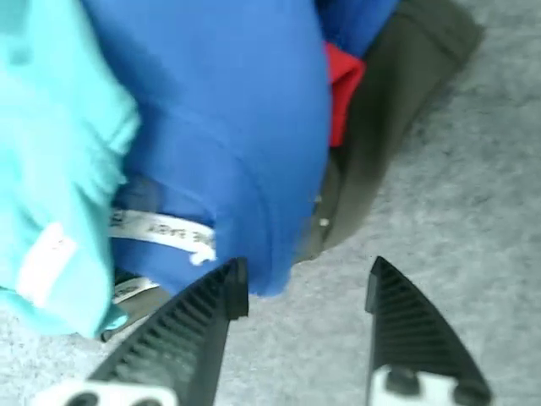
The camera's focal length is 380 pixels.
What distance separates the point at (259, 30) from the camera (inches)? 4.3 in
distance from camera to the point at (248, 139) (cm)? 11.6 cm
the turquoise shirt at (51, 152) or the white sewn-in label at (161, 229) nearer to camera The turquoise shirt
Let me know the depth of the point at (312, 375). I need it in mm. 214 mm
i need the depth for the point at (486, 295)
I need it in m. 0.191 m
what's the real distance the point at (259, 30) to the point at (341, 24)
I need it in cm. 6.8 cm
